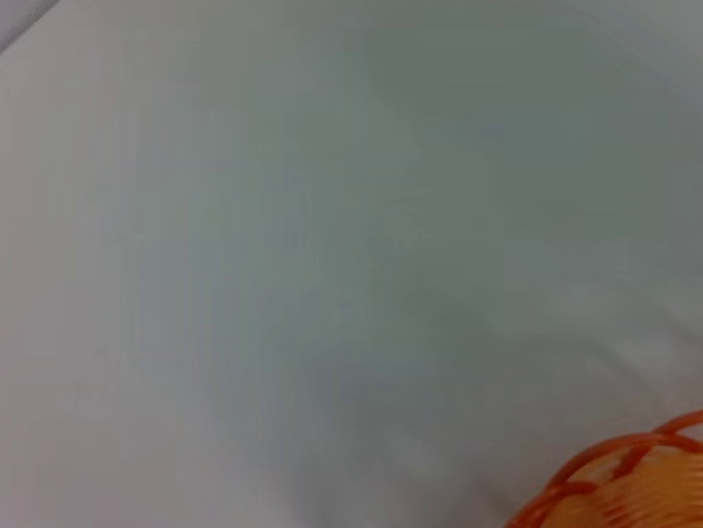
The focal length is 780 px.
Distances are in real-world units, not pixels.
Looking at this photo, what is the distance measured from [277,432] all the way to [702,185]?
0.149m

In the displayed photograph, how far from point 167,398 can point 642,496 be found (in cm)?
13.1

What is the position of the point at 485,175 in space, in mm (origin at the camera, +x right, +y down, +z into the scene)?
(43, -28, 250)

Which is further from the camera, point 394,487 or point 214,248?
point 214,248

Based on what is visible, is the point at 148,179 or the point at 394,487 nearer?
the point at 394,487

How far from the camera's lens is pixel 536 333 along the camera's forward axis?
232 millimetres

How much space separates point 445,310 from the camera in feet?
0.772

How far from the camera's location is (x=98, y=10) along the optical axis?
0.277 meters

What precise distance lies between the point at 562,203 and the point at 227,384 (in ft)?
0.382

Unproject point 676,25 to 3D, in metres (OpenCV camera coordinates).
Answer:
(0.108, -0.080, 0.265)

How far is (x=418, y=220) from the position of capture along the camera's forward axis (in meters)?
0.245

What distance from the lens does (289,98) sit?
262 millimetres

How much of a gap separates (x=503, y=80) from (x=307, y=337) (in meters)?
0.108

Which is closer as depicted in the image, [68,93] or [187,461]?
[187,461]

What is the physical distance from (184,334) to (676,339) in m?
0.144

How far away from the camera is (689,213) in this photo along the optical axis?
24.2 cm

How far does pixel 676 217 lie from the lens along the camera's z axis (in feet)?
0.794

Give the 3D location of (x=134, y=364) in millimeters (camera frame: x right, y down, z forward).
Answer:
(-65, 30, 234)

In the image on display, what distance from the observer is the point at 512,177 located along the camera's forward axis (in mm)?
249

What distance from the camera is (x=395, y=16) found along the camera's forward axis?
271mm

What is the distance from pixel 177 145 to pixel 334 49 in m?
0.063
